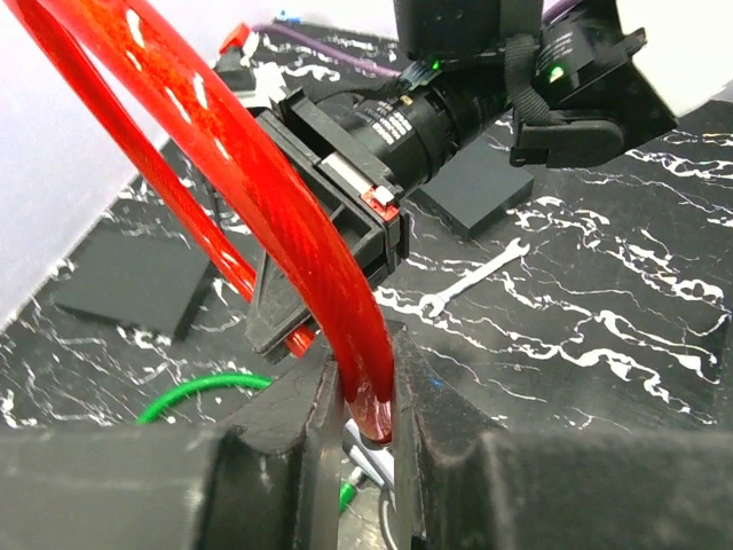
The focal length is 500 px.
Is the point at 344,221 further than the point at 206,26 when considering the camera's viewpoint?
No

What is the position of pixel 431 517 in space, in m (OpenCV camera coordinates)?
(0.007, 0.028, 0.056)

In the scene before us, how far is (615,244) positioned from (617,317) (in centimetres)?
8.5

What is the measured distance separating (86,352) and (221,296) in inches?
6.18

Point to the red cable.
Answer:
(243, 172)

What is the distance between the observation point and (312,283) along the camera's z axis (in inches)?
3.65

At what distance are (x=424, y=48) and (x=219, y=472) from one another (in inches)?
9.90

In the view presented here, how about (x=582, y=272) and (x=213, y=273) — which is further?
(x=213, y=273)

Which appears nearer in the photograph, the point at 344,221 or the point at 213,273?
the point at 344,221

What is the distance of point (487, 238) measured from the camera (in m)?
0.537

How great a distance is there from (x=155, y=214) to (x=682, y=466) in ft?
2.186

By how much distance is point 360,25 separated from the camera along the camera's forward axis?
2.533 feet

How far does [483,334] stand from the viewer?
482mm

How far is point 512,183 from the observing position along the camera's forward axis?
539 millimetres

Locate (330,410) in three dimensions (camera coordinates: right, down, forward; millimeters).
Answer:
(-6, 25, 90)

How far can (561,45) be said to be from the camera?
0.841ft

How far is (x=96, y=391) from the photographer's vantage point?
51.2 cm

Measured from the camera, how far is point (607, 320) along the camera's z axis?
1.545 feet
